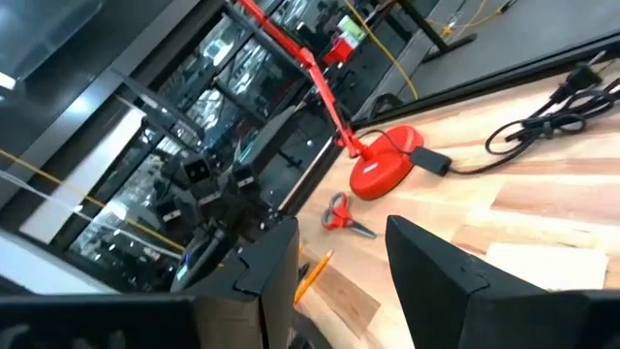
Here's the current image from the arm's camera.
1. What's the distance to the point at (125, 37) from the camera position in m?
3.21 metres
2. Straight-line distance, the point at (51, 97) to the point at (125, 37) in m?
0.92 metres
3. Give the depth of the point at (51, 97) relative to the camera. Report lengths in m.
3.01 metres
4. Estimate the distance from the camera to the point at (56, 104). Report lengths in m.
3.03 metres
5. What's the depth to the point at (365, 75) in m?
4.18 metres
